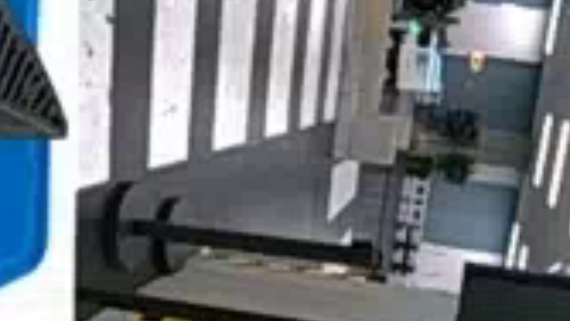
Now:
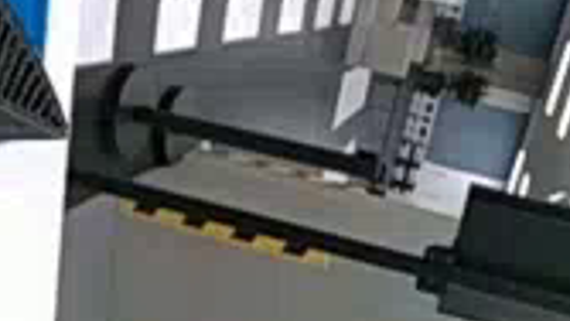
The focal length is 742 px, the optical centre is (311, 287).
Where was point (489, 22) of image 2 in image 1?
[468, 103]
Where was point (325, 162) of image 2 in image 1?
[324, 255]
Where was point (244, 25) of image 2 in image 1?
[231, 134]
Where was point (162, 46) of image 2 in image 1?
[155, 162]
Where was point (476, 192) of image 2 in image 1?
[472, 270]
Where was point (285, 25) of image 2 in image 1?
[271, 129]
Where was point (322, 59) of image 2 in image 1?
[310, 157]
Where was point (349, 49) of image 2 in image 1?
[336, 144]
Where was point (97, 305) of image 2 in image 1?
out of view
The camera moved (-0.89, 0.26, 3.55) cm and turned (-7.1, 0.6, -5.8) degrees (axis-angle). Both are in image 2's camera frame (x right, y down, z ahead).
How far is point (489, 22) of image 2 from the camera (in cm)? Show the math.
Match in image 1: (468, 103)
Lens distortion: small
With the camera's turn undone = (468, 103) rotated by (7.1, -0.6, 5.8) degrees = (489, 20)
Shift in y = 20 - 22 = -2 px, too small to triangulate
Estimated depth ~ 1231.7 cm
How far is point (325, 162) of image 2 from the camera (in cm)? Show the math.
Match in image 1: (324, 255)
Lens distortion: small
With the camera's turn undone = (324, 255) rotated by (7.1, -0.6, 5.8) degrees = (324, 163)
Shift in x = 324 - 325 = -1 px, too small to triangulate
Estimated depth ~ 251.2 cm
